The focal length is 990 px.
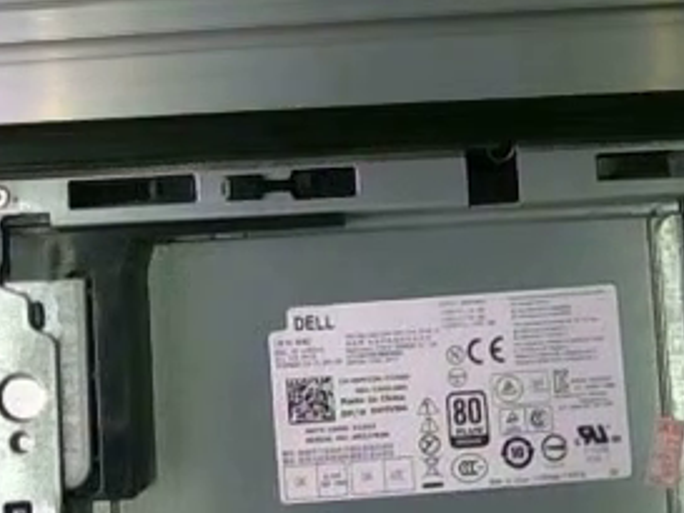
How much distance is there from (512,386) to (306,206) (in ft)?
0.20

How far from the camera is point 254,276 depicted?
0.22m

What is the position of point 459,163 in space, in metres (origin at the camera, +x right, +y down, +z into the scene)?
(0.025, -0.020, 0.211)

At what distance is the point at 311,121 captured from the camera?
0.21 metres

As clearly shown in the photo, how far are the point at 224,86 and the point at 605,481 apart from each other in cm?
22.3

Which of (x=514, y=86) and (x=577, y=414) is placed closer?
(x=577, y=414)

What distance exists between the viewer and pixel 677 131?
0.21 m

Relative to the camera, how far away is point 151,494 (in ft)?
0.70

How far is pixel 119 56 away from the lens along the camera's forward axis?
1.240 feet

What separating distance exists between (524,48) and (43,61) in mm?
185

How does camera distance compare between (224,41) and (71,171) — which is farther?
(224,41)

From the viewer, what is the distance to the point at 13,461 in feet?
0.65

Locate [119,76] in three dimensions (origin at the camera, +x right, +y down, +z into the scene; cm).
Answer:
(-8.5, -6.9, 37.7)

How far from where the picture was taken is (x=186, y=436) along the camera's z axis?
8.41 inches

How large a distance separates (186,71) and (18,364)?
20.3 centimetres

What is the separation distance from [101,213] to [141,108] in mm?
178

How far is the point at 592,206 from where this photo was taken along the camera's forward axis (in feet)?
0.72

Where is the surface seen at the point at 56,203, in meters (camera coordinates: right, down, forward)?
(-0.060, -0.011, 0.206)

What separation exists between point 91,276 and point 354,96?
7.76 inches

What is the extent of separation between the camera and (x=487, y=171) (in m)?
0.21
